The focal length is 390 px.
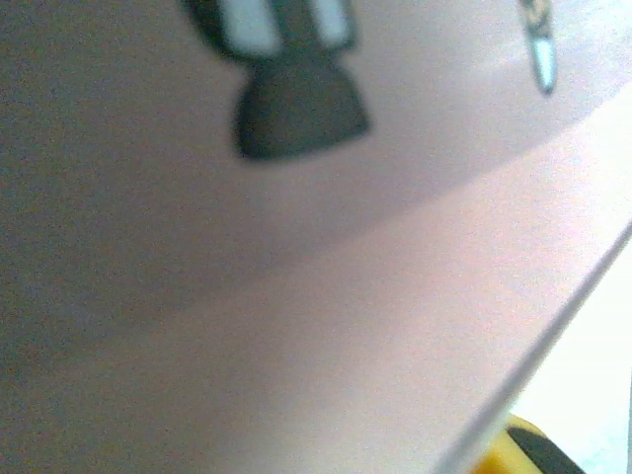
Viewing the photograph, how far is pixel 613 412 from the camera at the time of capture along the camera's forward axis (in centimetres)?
36.0

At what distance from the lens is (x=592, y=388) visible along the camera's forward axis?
320mm

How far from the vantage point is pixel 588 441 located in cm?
31.7

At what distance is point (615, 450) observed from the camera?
36.6cm
